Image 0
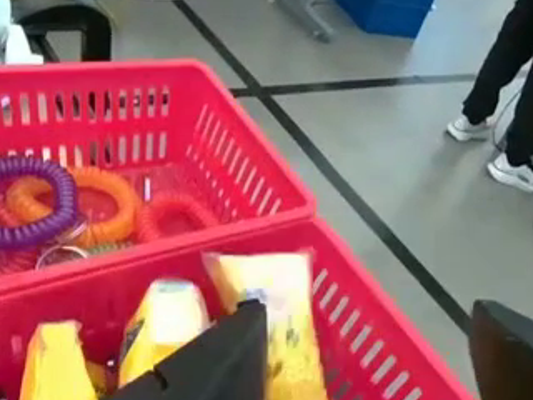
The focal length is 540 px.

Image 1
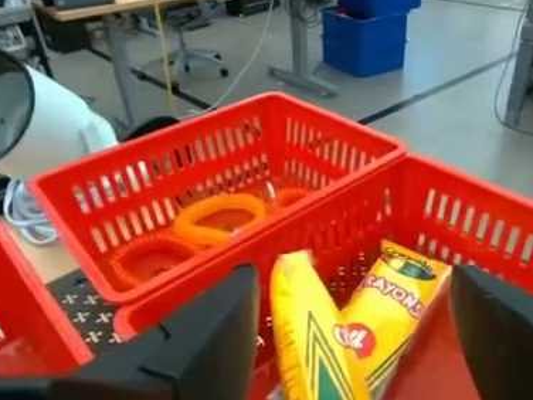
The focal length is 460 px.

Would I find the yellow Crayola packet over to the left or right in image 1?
right
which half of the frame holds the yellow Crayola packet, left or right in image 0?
left
